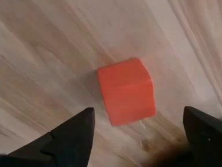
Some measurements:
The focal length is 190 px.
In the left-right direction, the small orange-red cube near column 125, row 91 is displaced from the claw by 0.01 m left.
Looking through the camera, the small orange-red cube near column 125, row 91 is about 0.11 m away.
